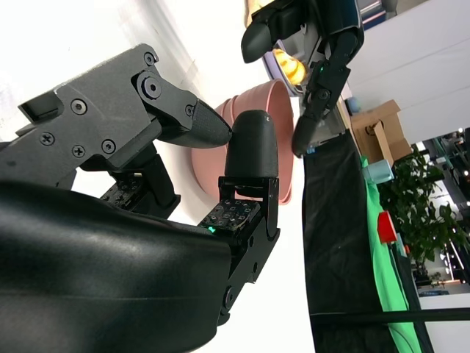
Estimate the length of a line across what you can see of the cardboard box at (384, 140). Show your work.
Physical size ≈ 39.3 cm
Edges: (371, 109), (393, 163)
Apparent size = √((393 − 371)² + (163 − 109)²) = 58 px
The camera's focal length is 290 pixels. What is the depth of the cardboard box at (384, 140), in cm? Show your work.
Distance from the camera = focal length × physical size / apparent size = 290 × 39.3 / 58 = 196.5 cm
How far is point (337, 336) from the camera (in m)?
0.75
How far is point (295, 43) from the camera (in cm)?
189.1
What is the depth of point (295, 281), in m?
0.47
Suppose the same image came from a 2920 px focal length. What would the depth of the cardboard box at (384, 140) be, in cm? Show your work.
Distance from the camera = focal length × physical size / apparent size = 2920 × 39.3 / 58 = 1978.6 cm
